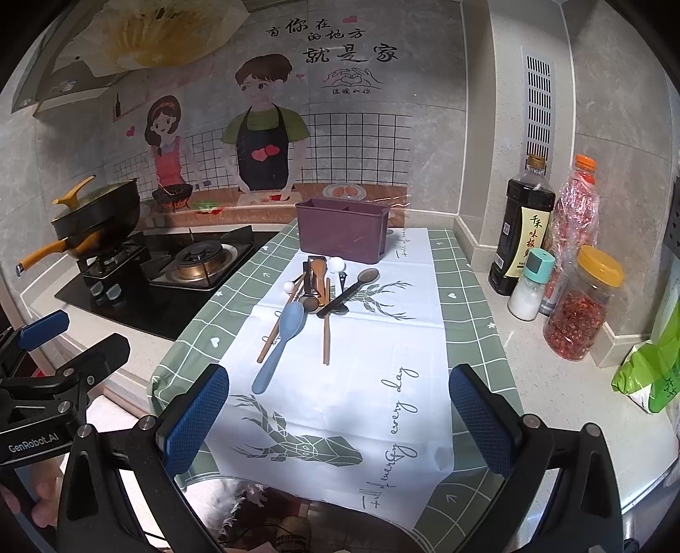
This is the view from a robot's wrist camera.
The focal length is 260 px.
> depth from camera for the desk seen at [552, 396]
Around 24.0 centimetres
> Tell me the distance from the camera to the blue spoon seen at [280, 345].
Around 34.6 centimetres
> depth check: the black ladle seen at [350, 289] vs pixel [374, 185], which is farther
Pixel [374, 185]
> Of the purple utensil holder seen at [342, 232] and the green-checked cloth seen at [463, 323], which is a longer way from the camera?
The purple utensil holder
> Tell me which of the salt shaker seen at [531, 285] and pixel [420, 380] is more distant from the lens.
The salt shaker seen at [531, 285]
